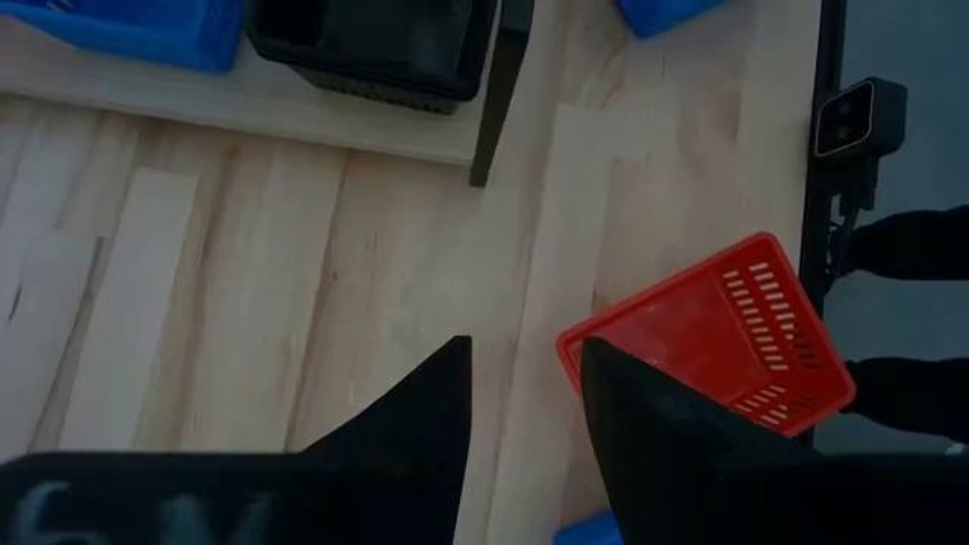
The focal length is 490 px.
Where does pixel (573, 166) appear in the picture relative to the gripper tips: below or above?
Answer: above
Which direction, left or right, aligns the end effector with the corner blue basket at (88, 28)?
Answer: left
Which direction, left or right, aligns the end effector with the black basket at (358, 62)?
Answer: left
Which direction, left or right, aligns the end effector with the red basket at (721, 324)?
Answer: right
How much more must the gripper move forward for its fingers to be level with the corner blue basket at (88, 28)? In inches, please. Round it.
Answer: 6
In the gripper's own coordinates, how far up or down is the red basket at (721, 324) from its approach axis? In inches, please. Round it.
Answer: 4 down
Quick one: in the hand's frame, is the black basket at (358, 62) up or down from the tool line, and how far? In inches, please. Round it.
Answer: 3 up
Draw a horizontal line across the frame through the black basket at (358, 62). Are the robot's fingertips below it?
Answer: yes
